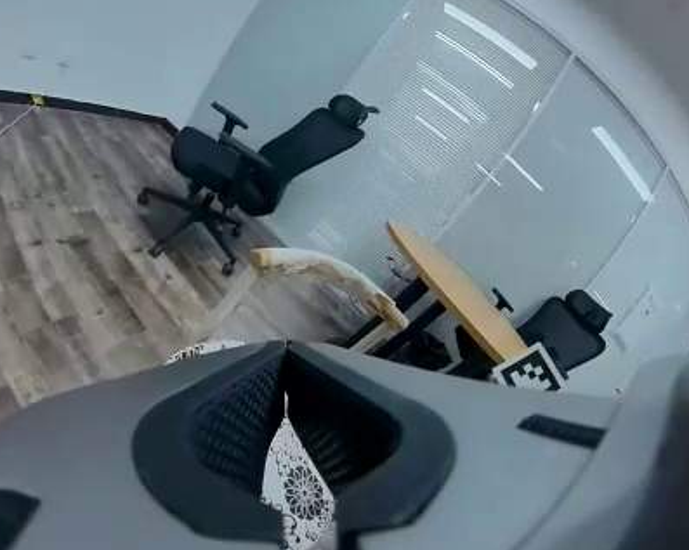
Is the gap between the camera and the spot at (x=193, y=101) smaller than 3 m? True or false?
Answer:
True
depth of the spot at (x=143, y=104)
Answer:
About 1.38 m
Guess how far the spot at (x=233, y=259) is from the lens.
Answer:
About 1.28 m
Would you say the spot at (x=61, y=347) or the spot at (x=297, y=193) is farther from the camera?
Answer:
The spot at (x=297, y=193)
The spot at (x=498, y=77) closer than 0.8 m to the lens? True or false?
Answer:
False
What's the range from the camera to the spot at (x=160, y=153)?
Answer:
About 1.50 m
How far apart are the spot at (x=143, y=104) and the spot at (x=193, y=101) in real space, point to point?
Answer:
About 0.46 m
